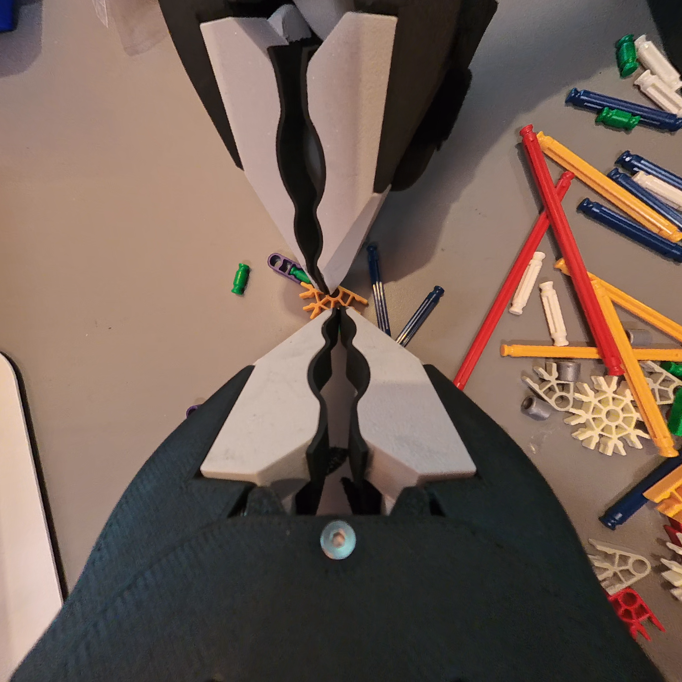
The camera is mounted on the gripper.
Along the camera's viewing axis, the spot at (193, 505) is 58 millimetres out.
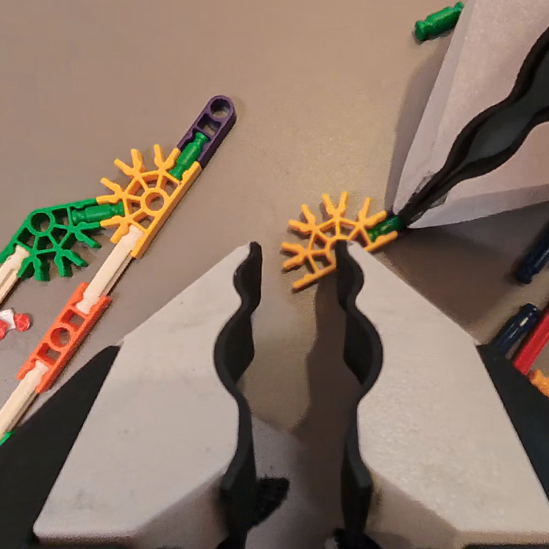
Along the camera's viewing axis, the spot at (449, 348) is 91 millimetres out.
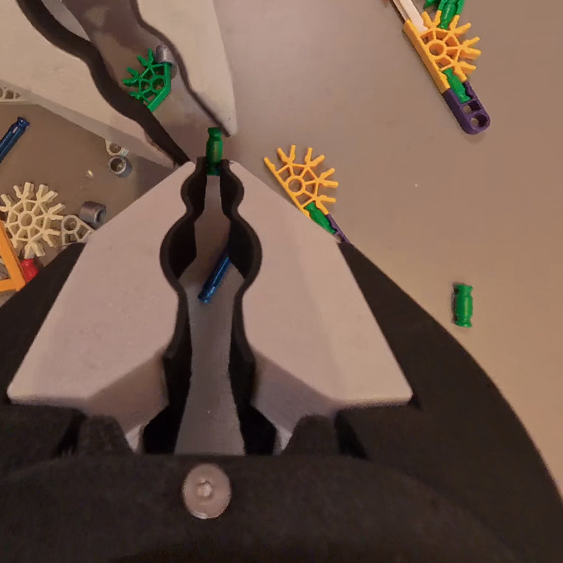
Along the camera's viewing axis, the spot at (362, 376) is 74 millimetres out.
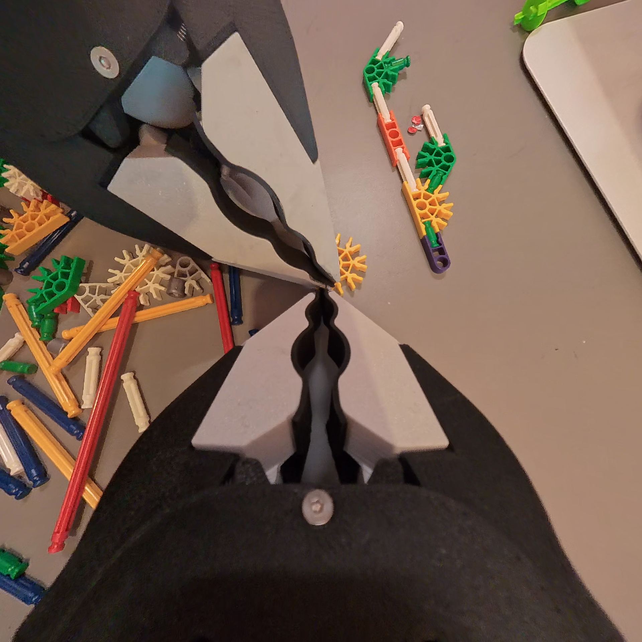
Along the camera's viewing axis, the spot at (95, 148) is 82 millimetres out.
